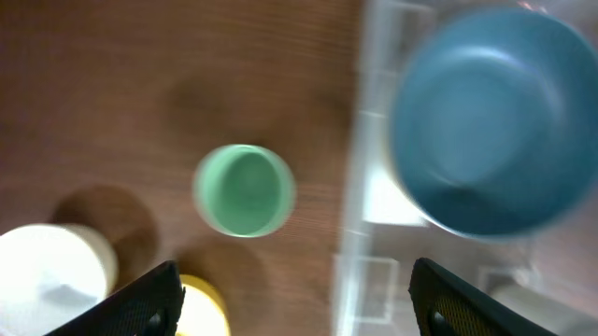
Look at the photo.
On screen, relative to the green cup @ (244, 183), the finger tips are lower.
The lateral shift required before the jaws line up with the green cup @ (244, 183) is 60 millimeters to the left.
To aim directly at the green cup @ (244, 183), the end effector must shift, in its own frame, down.
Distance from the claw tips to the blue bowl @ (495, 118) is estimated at 308 millimeters.
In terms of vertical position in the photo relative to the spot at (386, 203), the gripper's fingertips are further down.
